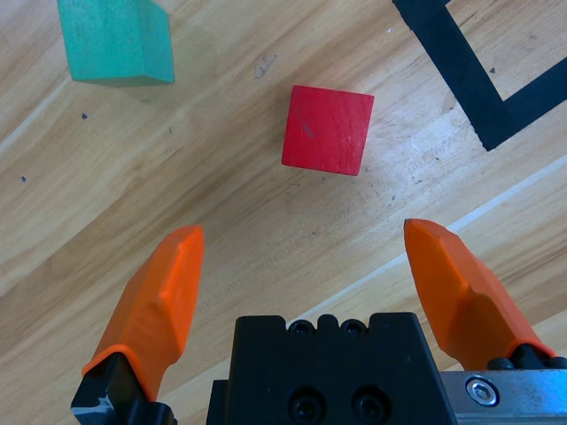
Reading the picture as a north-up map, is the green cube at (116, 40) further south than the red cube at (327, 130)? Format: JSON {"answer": "no"}
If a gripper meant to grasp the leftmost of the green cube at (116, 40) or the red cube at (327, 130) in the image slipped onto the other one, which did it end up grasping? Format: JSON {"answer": "the red cube"}
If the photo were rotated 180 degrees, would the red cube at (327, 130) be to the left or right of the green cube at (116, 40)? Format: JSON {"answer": "left"}
